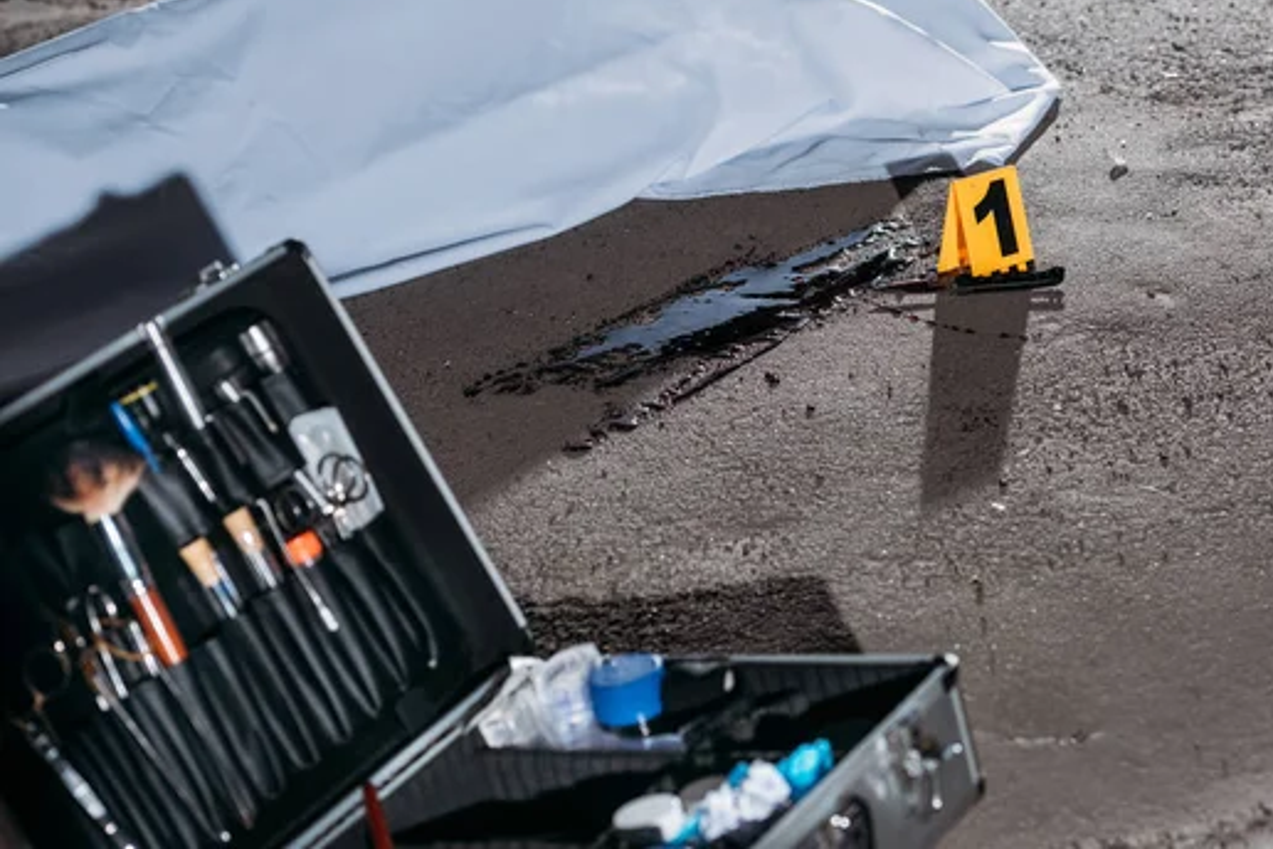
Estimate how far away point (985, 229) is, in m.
7.92
